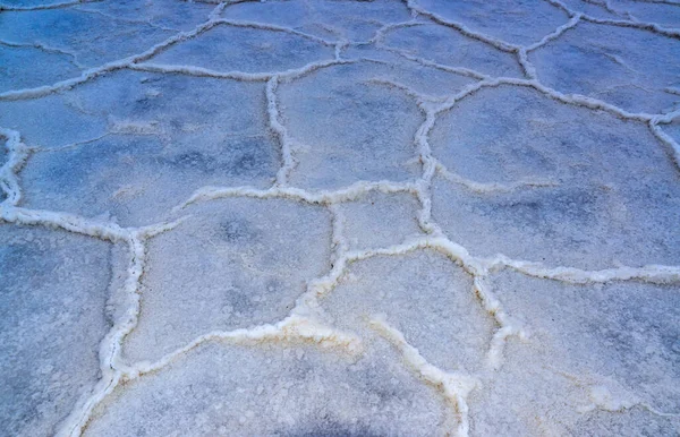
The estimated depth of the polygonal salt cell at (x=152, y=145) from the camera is 4.0 m.
